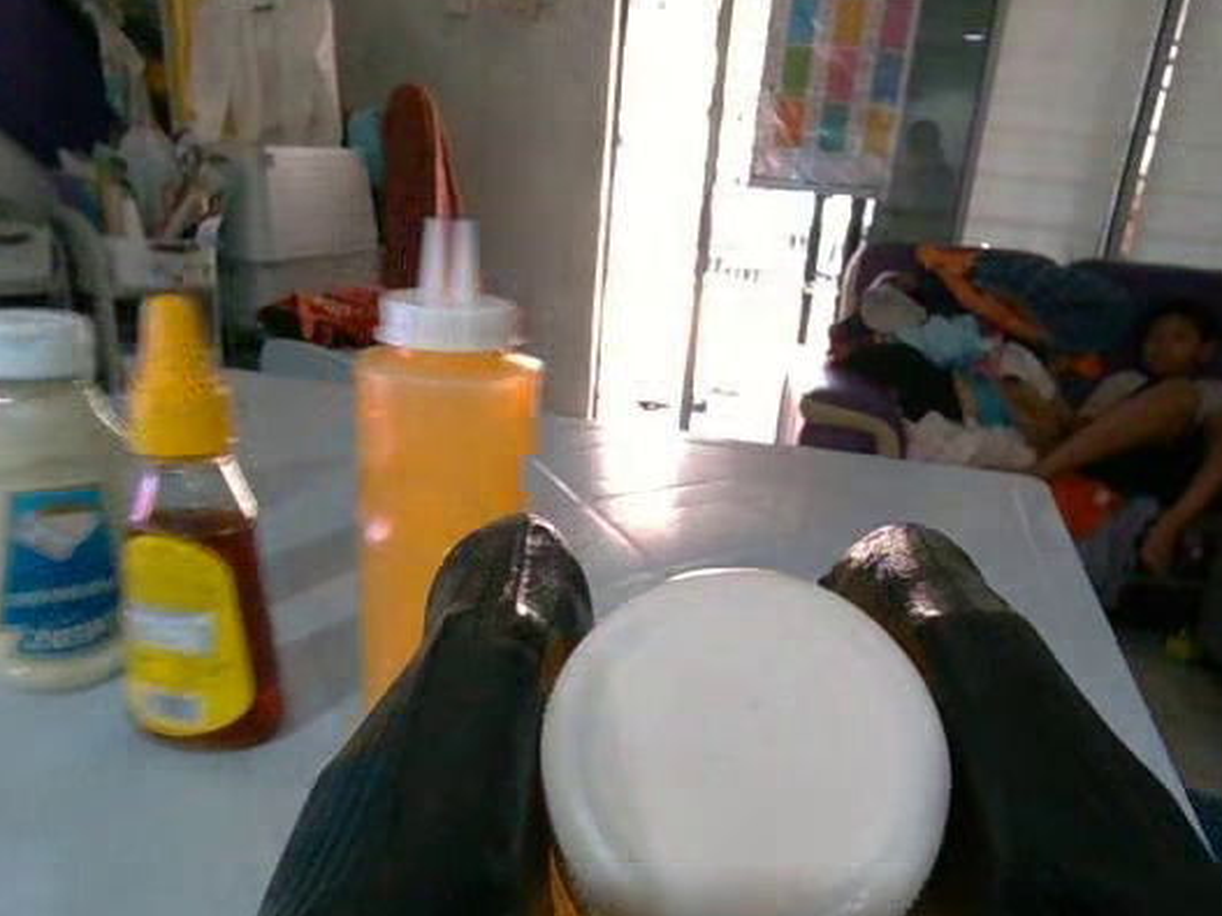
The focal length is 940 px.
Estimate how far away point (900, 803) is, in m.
0.062
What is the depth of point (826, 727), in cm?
6.5
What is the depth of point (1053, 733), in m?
0.062
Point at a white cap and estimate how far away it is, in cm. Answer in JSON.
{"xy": [743, 771], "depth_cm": 6.3}
